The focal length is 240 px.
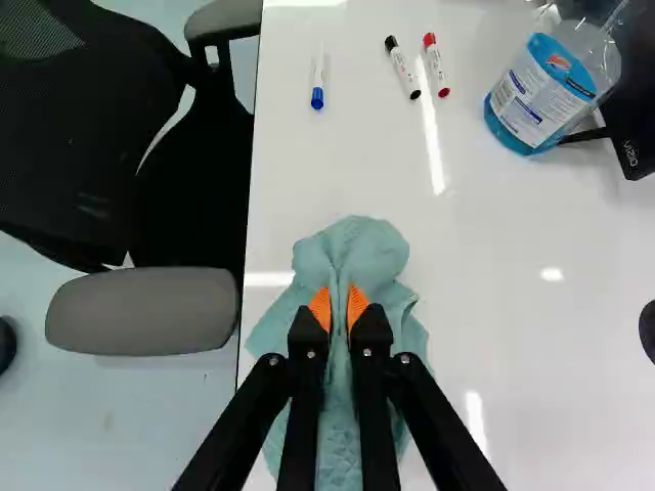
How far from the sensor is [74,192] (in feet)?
1.199

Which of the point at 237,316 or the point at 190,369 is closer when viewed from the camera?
the point at 237,316

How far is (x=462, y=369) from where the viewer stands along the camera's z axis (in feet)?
0.857

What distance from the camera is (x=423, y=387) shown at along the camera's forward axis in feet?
0.357

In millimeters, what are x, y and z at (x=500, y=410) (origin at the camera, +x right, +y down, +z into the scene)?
(169, 161, 250)

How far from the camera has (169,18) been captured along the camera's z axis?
58.48 inches

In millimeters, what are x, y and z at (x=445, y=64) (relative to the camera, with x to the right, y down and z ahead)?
(171, -302, 382)

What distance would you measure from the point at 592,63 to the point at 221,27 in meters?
0.607

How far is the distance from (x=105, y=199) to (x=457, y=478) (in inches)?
23.02

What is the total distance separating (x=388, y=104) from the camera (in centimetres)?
36.0

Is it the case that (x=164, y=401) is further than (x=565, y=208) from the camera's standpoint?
Yes

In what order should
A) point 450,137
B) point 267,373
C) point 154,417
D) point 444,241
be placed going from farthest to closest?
point 154,417
point 450,137
point 444,241
point 267,373

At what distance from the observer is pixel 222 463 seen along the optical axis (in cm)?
8.2

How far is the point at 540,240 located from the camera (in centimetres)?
30.2

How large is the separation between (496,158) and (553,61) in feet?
0.370

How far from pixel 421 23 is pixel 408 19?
0.022 m

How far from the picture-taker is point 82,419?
0.913m

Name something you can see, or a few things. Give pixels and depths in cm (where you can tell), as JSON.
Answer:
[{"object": "red marker", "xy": [437, 63], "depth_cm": 36.4}, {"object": "black marker", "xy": [401, 69], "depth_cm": 36.6}, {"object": "blue-capped marker", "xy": [318, 83], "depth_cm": 36.6}, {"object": "blue spray bottle", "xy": [542, 97], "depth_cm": 26.9}, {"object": "green towel", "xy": [353, 249]}]
